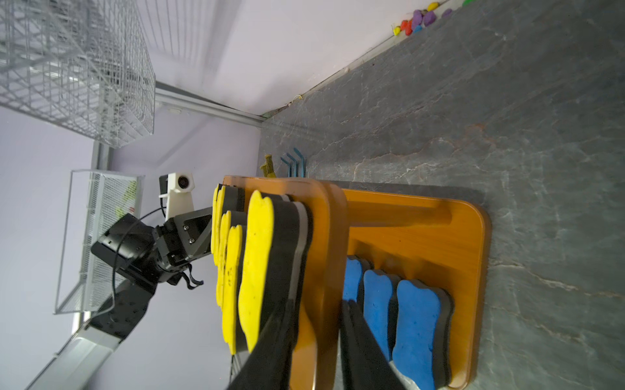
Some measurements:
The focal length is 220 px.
How far away from the viewer does the surface at (x=69, y=263) sit (cm)? Reply in plain English. -> Roughly 43.6 cm from the viewpoint.
What's the z-distance of the yellow erasers near (x=257, y=264) from the camera (cm)? Reply in plain English. -> Close to 9.7 cm.
Which is at a greater distance from the camera, the surface at (x=203, y=43) or the surface at (x=131, y=146)? Reply in plain English. -> The surface at (x=131, y=146).
